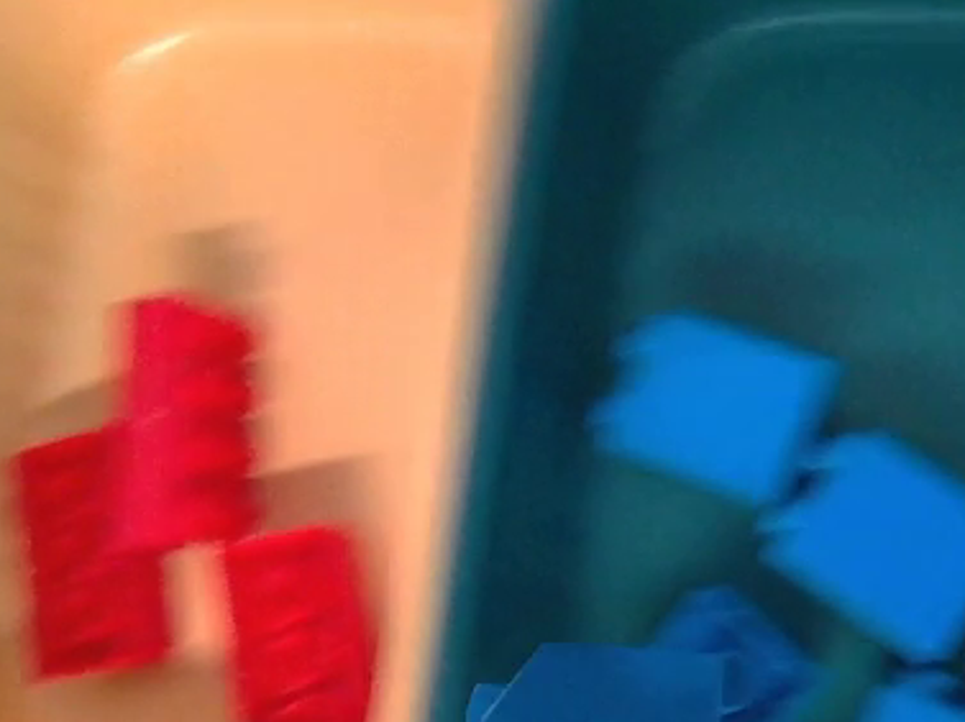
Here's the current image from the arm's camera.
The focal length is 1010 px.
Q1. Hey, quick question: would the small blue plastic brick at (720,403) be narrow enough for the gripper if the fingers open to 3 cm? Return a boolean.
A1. False

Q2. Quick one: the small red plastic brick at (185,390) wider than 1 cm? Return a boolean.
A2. True

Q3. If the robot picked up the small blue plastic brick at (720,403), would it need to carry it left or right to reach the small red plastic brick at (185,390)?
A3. left

